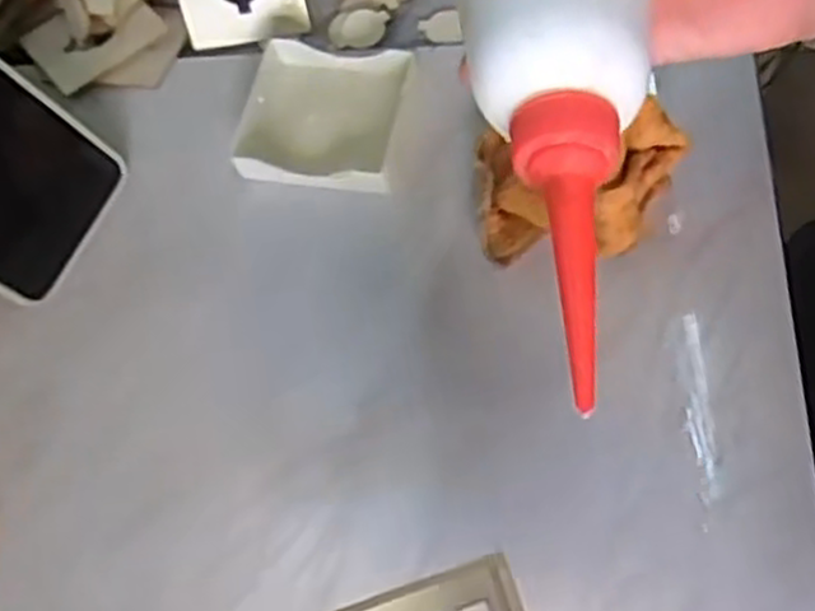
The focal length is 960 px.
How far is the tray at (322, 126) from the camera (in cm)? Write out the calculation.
Opposite edges: (244, 107), (396, 125)
Physical size ~ 7.4 cm
Size in the image = sqrt((396 - 244)**2 + (125 - 107)**2) = 153 px
Depth = focal length * physical size / size in the image = 960 * 7.4 / 153 = 46.4 cm
